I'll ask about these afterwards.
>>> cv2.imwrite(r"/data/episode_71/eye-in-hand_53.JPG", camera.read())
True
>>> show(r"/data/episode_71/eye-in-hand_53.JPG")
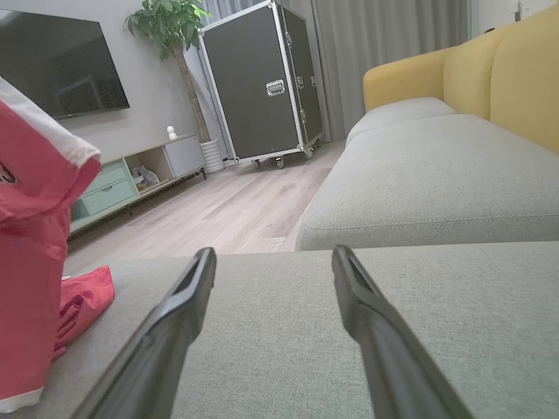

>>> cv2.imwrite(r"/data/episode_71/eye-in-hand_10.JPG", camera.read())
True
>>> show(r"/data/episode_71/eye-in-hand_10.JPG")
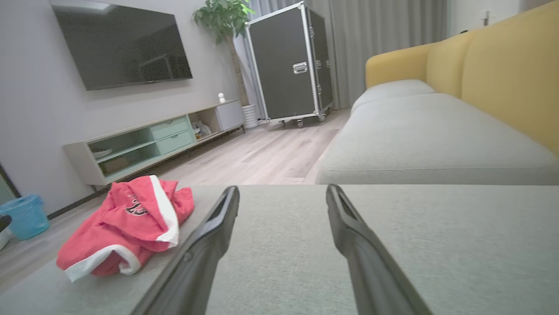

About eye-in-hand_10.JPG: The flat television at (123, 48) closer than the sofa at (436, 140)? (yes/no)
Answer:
No
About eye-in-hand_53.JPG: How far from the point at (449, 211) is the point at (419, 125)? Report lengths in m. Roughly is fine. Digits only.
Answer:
0.8
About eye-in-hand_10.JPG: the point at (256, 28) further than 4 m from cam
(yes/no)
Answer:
No
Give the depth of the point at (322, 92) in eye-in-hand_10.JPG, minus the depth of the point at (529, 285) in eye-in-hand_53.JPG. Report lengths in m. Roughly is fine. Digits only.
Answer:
2.5
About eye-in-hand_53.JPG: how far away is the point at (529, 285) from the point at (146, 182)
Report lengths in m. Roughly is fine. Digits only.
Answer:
2.8
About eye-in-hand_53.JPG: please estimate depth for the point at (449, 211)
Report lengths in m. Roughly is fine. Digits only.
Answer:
0.5
